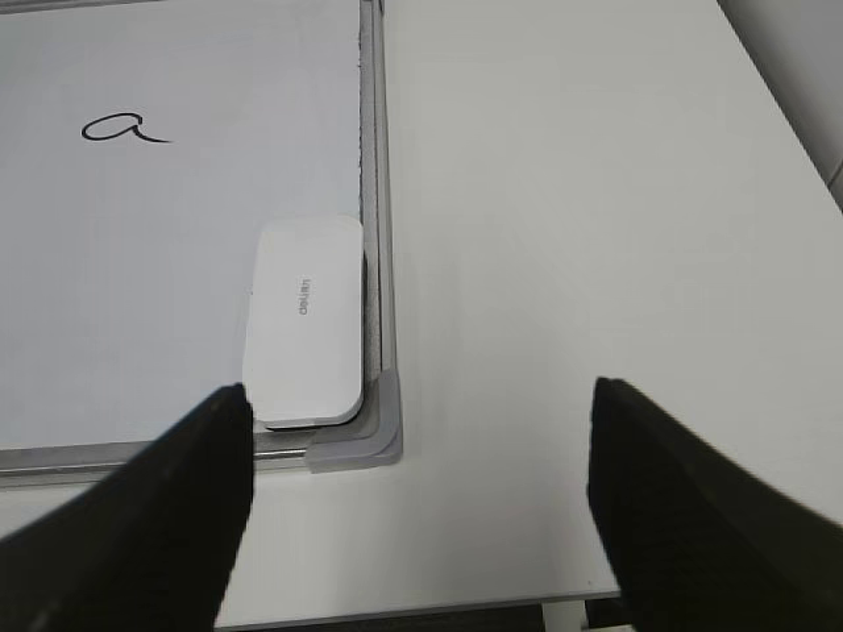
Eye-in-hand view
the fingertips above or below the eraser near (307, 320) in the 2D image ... below
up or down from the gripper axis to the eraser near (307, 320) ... down
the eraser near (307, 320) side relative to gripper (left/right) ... left
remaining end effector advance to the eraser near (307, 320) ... 203 mm
